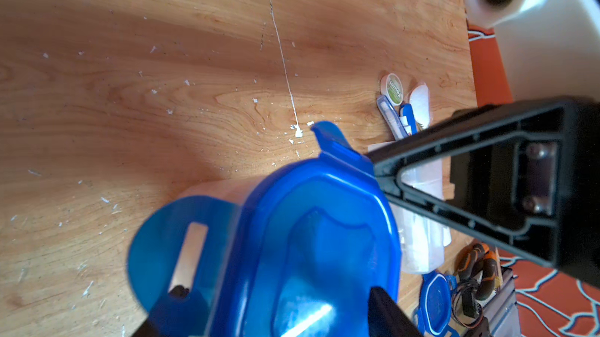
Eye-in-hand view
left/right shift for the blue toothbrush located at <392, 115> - right 15.5 centimetres
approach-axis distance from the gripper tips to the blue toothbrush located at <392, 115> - 27.8 centimetres
